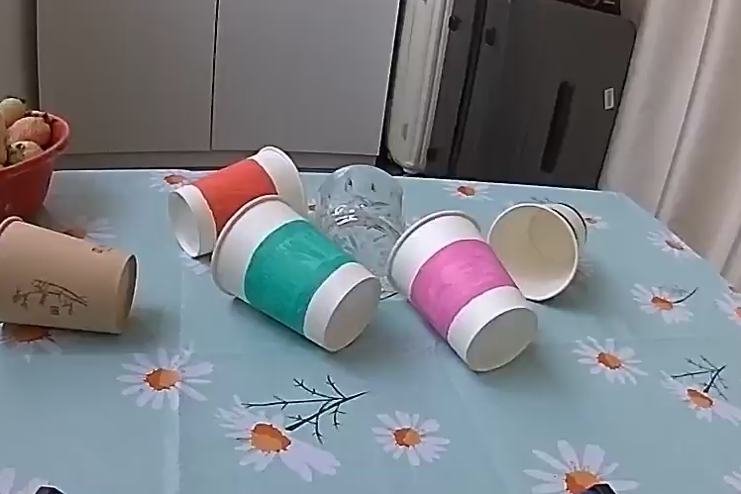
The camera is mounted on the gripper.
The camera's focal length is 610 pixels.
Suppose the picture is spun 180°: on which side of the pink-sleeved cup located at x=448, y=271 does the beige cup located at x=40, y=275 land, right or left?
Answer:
right
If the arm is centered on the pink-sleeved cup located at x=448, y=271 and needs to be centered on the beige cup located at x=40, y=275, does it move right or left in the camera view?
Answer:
left
